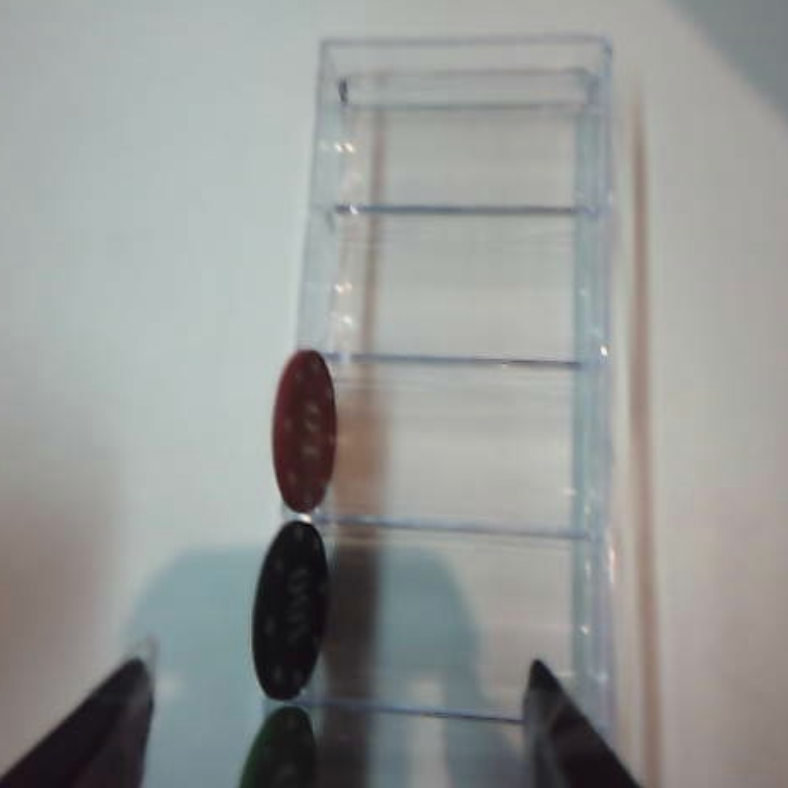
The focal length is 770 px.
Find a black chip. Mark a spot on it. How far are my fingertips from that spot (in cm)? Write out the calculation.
Where the fingertips would meet: pixel (331, 690), depth ≈ 9.5 cm
Black chip: pixel (291, 607), depth ≈ 17.1 cm
Forward = object depth - fingertip depth = 17.1 - 9.5 = 7.6 cm
Right of the fingertips ≈ -1.6 cm
Down from the fingertips ≈ 1.2 cm
Straight-line distance = sqrt(forward^2 + right^2 + down^2) = sqrt(7.6^2 + (-1.6)^2 + 1.2^2) = 7.9 cm
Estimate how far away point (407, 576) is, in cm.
19.5
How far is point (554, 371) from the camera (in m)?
0.204
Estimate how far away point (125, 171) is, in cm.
23.2
